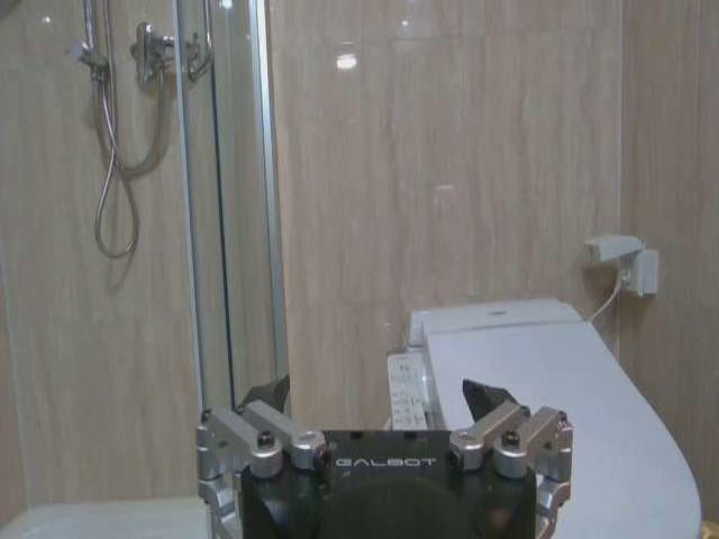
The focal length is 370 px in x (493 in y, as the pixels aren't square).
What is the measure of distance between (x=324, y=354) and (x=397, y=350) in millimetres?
219

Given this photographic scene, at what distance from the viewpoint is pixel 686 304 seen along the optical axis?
35.16 inches

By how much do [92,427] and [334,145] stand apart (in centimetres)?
100.2

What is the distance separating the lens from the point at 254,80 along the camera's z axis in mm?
1035

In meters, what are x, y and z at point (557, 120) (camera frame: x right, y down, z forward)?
(0.597, -0.346, 1.094)

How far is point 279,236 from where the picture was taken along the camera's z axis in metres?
1.08

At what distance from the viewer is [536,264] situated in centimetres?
110.8

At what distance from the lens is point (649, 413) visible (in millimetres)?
640

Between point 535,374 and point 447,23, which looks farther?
point 447,23

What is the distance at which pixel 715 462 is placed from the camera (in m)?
0.83

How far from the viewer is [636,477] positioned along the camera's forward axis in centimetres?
53.6

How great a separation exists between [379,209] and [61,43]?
102.3cm

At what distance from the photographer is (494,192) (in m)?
1.10

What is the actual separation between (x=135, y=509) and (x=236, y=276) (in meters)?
0.77

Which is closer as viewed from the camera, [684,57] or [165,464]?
[684,57]

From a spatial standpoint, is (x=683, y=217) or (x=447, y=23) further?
(x=447, y=23)

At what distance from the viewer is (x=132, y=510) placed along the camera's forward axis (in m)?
1.11

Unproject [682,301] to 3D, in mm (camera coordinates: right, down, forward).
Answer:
(815, 55, 907)

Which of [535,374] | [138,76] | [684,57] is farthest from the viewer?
[138,76]

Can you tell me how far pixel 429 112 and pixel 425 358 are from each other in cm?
58.2

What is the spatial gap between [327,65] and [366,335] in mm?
616

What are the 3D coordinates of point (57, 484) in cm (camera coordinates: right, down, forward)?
(-93.6, 49.2, 112.1)

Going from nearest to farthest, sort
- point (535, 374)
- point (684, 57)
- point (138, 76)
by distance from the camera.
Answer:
point (535, 374), point (684, 57), point (138, 76)
